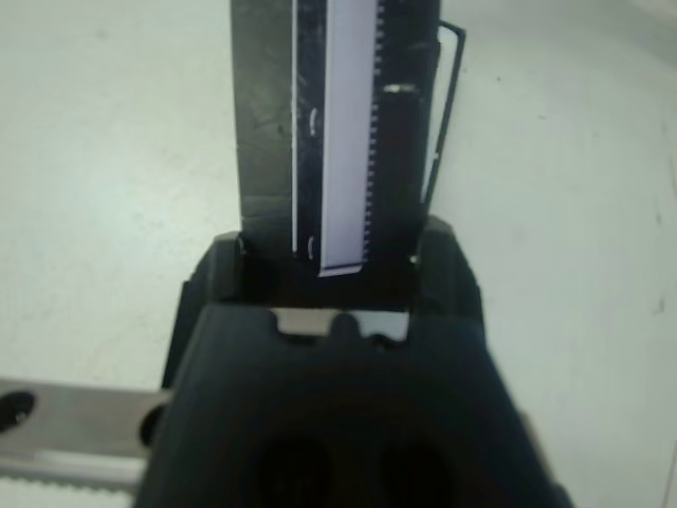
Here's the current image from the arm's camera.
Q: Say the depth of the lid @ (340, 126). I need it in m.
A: Its depth is about 0.09 metres.
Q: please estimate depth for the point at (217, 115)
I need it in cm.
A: I'd say 16 centimetres.
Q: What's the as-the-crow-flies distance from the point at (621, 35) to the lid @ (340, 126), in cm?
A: It comes to 26 centimetres.
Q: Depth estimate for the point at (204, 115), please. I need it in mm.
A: Its depth is about 155 millimetres.
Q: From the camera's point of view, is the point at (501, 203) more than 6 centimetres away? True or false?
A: True.
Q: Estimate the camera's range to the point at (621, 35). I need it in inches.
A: Close to 8 inches.
